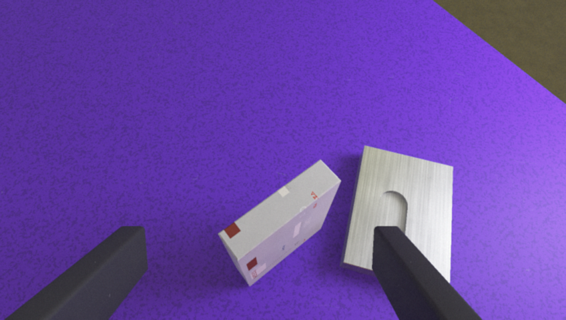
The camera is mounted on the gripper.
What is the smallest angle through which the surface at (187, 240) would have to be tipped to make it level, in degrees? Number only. 0
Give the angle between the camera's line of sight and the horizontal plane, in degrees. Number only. 62
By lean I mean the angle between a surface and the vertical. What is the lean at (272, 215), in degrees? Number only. 90
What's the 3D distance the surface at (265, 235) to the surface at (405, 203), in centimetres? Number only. 16.9
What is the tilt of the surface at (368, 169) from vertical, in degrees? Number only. 90
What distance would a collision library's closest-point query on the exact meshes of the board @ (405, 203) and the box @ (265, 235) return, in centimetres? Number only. 2.4
